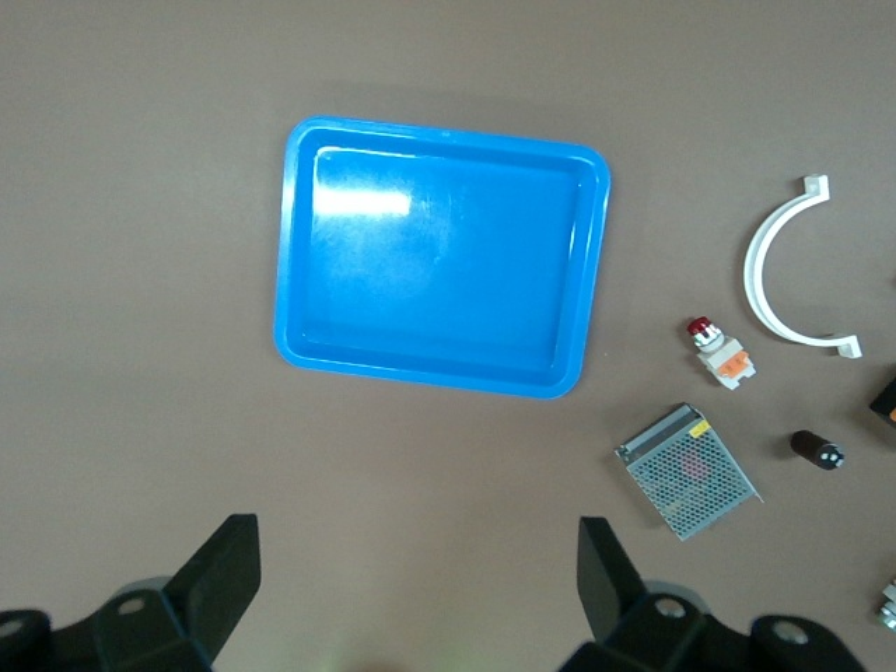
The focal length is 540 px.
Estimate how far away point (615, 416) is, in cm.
61.4
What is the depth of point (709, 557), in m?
0.638
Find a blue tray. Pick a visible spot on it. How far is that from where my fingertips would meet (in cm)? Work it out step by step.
Where the fingertips would meet: at (418, 547), depth ≈ 16.4 cm
Blue tray: at (440, 251), depth ≈ 59.0 cm
Ahead = object depth - fingertip depth = 59.0 - 16.4 = 42.6 cm
Right of the fingertips ≈ -0.3 cm
Down from the fingertips ≈ -16.1 cm
Straight-line distance = √(ahead² + right² + down²) = √(42.6² + (-0.3)² + (-16.1)²) = 45.5 cm
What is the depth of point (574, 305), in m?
0.570
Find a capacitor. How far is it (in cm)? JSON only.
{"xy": [807, 444], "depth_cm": 58.8}
